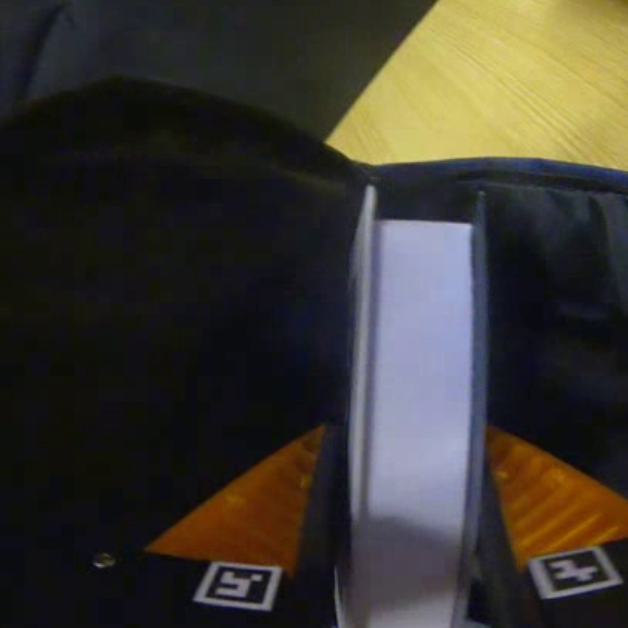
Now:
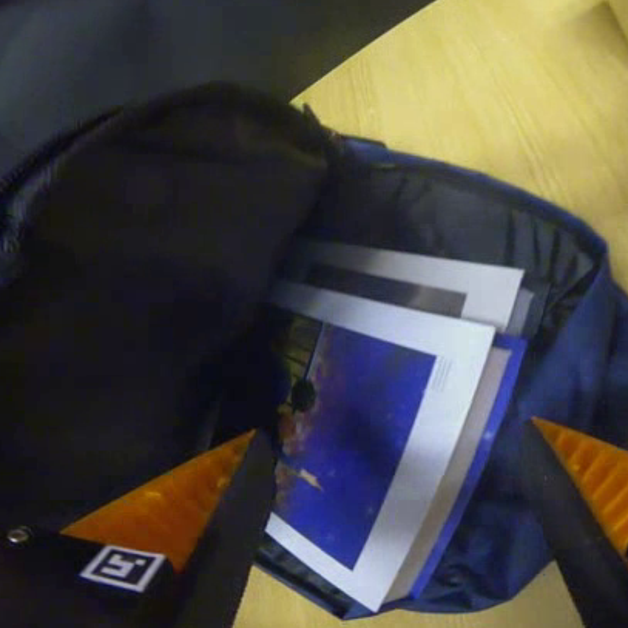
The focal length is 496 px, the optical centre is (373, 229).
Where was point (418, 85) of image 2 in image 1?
[428, 118]
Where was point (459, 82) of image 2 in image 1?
[470, 100]
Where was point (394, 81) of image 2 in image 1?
[400, 122]
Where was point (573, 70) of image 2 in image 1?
[582, 50]
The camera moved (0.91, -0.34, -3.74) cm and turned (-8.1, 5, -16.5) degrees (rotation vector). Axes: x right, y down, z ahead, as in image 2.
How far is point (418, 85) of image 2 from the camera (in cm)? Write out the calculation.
Same point in image 1: (428, 118)
Lens distortion: too large to triangulate
Depth ≈ 42.5 cm
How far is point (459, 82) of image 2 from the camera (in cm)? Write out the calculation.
Same point in image 1: (470, 100)
Lens distortion: too large to triangulate
Depth ≈ 39.5 cm
